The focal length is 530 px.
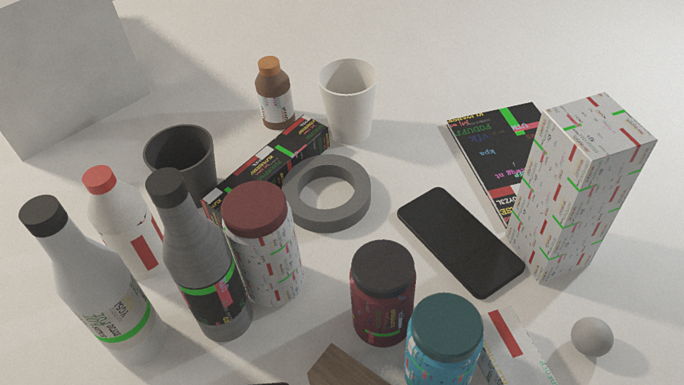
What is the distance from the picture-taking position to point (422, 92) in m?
0.837

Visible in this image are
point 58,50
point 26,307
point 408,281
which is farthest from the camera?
point 58,50

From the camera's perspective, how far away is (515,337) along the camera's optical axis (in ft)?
1.732

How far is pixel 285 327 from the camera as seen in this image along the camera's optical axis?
59.0cm

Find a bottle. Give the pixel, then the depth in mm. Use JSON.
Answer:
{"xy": [274, 94], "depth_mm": 747}

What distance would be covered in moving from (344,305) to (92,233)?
344mm

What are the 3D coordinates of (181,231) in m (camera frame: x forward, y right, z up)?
(0.452, -0.136, -0.033)

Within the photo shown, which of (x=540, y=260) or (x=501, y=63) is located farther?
(x=501, y=63)

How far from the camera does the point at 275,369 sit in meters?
0.559

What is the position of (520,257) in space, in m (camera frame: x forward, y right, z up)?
(0.631, 0.211, -0.077)

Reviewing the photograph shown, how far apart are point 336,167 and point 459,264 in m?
0.208

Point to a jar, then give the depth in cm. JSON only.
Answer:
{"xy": [382, 292], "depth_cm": 48.1}

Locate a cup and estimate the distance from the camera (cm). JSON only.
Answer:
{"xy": [183, 155], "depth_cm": 71.7}

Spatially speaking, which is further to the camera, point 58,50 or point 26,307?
point 58,50

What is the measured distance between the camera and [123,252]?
59.5 centimetres

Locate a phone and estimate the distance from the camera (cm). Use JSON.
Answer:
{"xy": [461, 242], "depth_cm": 64.1}

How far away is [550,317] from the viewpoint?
0.581 metres

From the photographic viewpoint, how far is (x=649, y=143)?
46.6 cm

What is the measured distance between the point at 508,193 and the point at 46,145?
2.189 feet

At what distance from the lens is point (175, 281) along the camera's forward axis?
49.8 centimetres

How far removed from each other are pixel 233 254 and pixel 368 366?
0.181 meters
